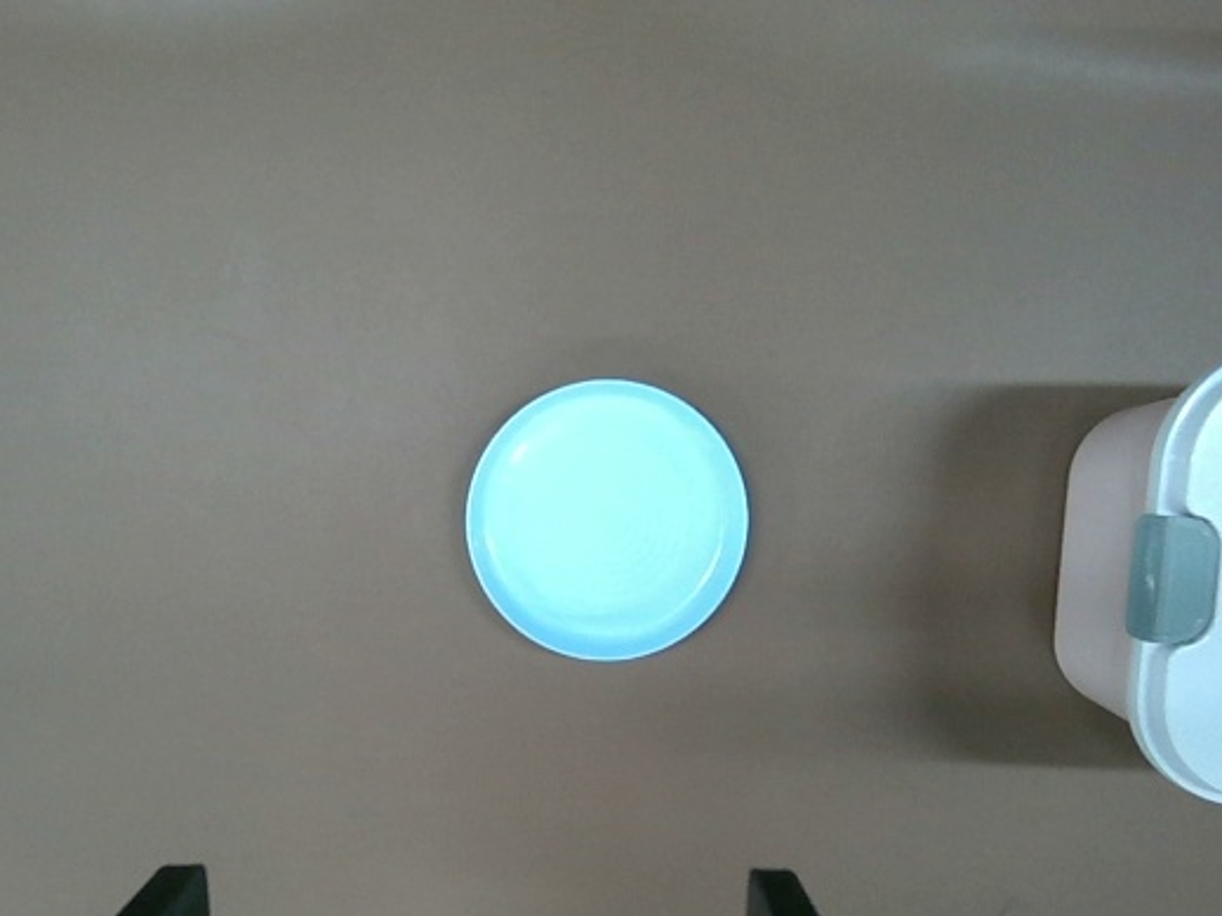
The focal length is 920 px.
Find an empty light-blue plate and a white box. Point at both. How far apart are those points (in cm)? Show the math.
Empty light-blue plate: pixel (606, 521), depth ~ 61.3 cm
White box: pixel (1216, 705), depth ~ 46.4 cm
Difference across the image ~ 31.9 cm
Depth difference = 61.3 - 46.4 = 14.9 cm
Distance = sqrt(difference across the image**2 + depth difference**2) = sqrt(31.9**2 + 14.9**2) = 35.2 cm
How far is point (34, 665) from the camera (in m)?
0.649
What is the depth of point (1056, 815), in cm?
63.0
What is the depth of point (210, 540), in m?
0.633
